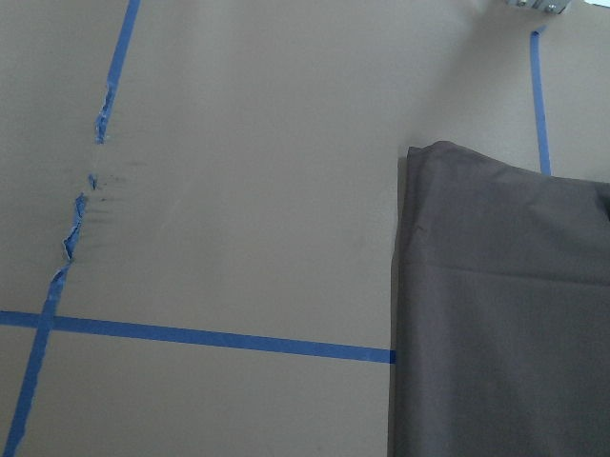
Say the depth of the spot at pixel (571, 259).
A: 38.8cm
B: 24.2cm
C: 15.1cm
A
Roughly how far is the spot at pixel (31, 412) from the spot at pixel (571, 259) in the actual scene?
A: 20.6cm
B: 92.8cm
C: 43.7cm
D: 9.7cm
C
Between the spot at pixel (173, 330) and the spot at pixel (449, 139), which is at greater depth?
A: the spot at pixel (173, 330)
B: the spot at pixel (449, 139)
B
What's the camera depth reading for the spot at pixel (248, 206)?
A: 73.4cm
B: 36.3cm
B
For this image, determine the depth of the spot at pixel (364, 262).
A: 36.2cm
B: 23.0cm
A
I want to know how far the spot at pixel (31, 412) is from the camera.
A: 49.5cm
B: 17.6cm
C: 83.2cm
D: 29.5cm
D
Need depth of the spot at pixel (195, 233) from the camera.
A: 91.3cm
B: 56.5cm
C: 21.6cm
D: 34.9cm
D
